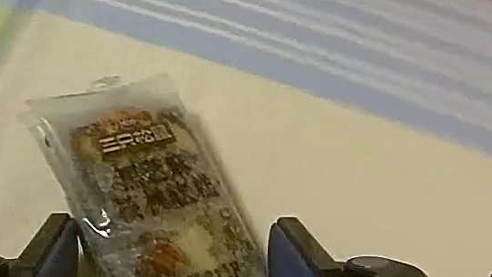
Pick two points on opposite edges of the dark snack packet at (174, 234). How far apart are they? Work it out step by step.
Physical span ≈ 3.3 cm
Opposite edges: (92, 266), (243, 209)
Span in pixels = √((243 − 92)² + (266 − 209)²) = 161 px
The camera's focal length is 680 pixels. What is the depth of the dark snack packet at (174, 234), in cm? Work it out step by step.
Distance from the camera = focal length × physical span ÷ span in pixels = 680 × 3.3 ÷ 161 = 13.9 cm
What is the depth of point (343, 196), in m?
0.180
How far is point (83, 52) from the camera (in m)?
0.210
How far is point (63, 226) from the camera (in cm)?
12.7
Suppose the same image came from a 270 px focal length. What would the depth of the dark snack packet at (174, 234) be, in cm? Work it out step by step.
Distance from the camera = focal length × physical span ÷ span in pixels = 270 × 3.3 ÷ 161 = 5.5 cm
